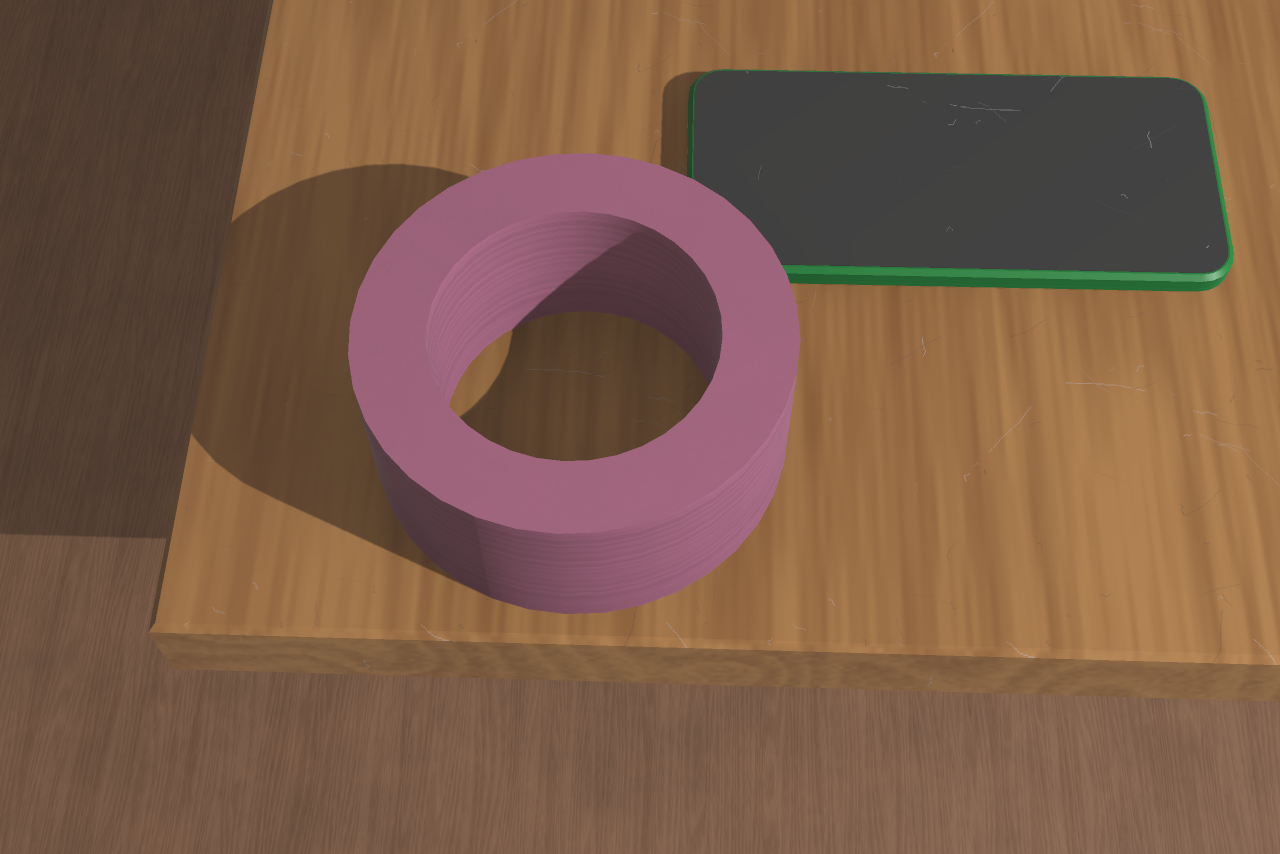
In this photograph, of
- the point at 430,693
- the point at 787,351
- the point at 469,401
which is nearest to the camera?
the point at 787,351

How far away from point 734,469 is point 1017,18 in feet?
0.73

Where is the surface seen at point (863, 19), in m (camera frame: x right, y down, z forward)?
(0.073, -0.132, 0.549)

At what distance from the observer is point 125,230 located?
1.39 metres

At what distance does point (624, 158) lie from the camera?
460mm

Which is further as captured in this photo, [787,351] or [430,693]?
[430,693]

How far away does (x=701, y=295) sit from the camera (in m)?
0.45

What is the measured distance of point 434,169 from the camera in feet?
1.71

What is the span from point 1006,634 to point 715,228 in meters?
0.13

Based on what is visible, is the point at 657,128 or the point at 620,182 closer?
the point at 620,182

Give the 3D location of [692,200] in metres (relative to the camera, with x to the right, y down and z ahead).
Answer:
(0.014, -0.061, 0.453)

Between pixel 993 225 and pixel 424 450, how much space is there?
7.43 inches

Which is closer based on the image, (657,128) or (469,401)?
(469,401)

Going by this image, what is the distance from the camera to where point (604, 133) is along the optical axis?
52.6 cm

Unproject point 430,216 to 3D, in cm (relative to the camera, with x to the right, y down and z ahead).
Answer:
(-5.6, -5.6, 45.1)

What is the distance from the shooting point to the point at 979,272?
1.608ft

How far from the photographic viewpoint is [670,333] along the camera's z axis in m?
0.49

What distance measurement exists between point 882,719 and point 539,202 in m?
0.79

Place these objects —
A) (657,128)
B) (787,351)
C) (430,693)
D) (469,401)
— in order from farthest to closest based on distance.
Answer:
(430,693) → (657,128) → (469,401) → (787,351)

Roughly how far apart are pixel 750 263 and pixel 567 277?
0.199 ft

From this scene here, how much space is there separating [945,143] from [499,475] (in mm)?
189

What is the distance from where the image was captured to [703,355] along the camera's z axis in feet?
1.55

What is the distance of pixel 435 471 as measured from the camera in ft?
1.35
